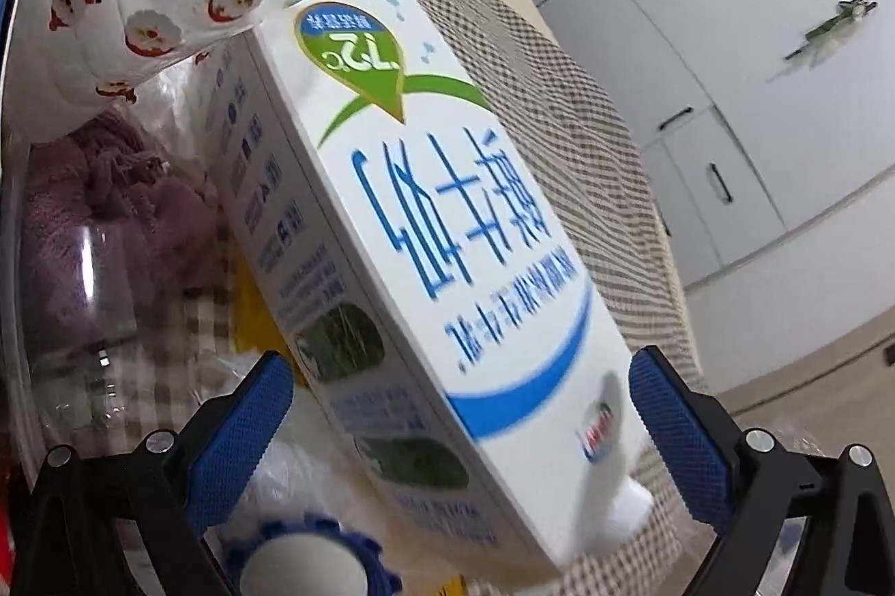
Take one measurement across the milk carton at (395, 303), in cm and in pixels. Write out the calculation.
Physical span ≈ 10.8 cm
Endpoints: (298, 357), (556, 217)
Span in the image = √((556 − 298)² + (357 − 217)²) = 294 px
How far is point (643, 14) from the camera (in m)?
1.254
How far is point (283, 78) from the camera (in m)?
0.106
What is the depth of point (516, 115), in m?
0.503
